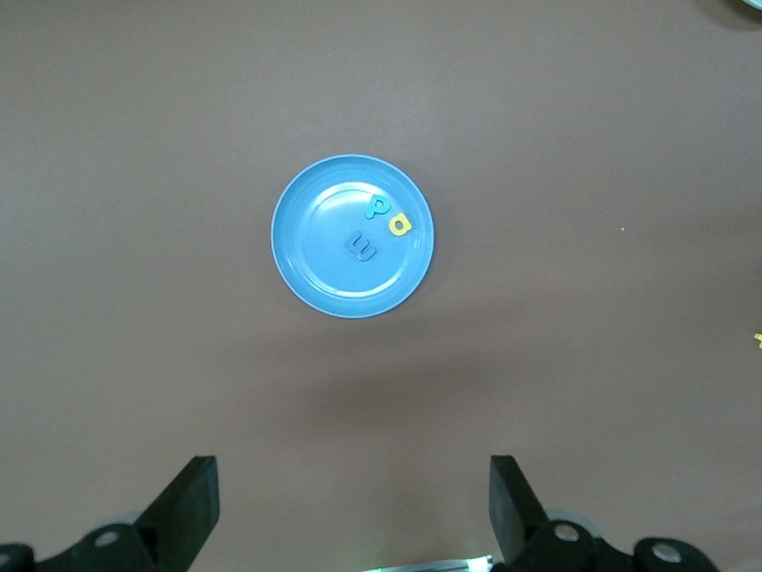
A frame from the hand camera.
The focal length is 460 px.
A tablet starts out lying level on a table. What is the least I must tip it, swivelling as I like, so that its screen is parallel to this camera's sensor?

9 deg

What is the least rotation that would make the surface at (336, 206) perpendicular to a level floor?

89 deg

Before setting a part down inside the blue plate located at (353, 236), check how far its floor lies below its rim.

1.7 cm

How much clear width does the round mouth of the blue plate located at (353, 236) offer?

18.5 cm

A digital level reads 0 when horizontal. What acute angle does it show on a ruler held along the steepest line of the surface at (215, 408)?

0 deg

